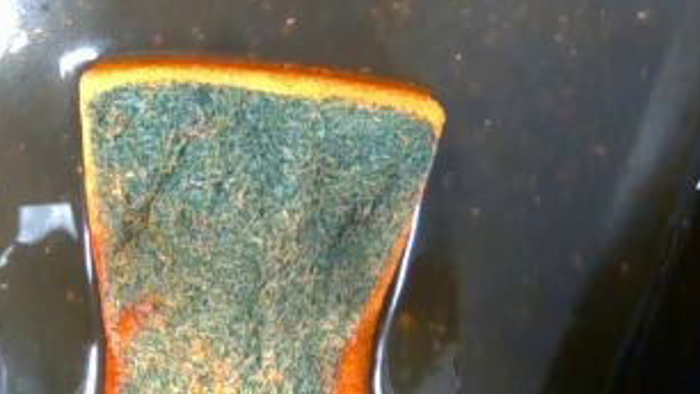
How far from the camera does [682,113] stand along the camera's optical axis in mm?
144

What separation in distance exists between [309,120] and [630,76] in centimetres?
6.5

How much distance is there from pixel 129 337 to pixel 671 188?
0.327 ft

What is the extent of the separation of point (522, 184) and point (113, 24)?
80mm

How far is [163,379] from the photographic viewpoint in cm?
11.4

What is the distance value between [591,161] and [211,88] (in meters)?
0.07

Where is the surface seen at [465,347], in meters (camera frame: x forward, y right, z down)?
(0.145, 0.021, 0.028)

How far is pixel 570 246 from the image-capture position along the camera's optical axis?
0.14m

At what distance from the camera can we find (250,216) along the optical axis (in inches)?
4.32

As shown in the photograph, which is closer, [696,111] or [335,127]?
[335,127]

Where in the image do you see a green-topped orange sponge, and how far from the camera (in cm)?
(257,321), 11.4 cm

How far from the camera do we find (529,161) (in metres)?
0.14

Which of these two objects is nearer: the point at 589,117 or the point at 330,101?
the point at 330,101

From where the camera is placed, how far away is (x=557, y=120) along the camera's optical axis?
0.14m

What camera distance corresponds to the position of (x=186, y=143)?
4.20 inches

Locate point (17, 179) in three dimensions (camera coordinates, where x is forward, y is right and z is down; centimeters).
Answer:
(13.0, -6.2, -0.3)

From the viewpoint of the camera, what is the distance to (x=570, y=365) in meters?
0.15
